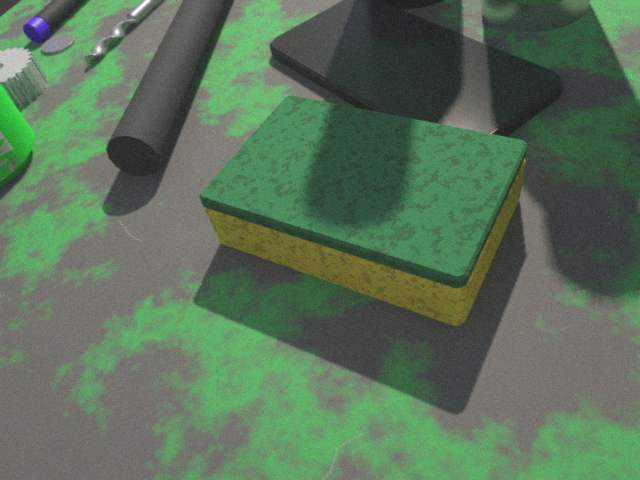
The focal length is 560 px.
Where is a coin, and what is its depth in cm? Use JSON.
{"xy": [57, 44], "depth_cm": 37.6}
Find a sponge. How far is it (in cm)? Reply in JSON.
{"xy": [371, 202], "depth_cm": 19.3}
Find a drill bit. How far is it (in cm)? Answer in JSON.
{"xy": [121, 29], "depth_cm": 36.8}
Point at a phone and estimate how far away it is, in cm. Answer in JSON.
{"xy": [416, 68], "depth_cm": 27.7}
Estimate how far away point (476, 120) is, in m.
0.24
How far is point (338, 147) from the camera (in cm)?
21.5
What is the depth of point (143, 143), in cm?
25.2
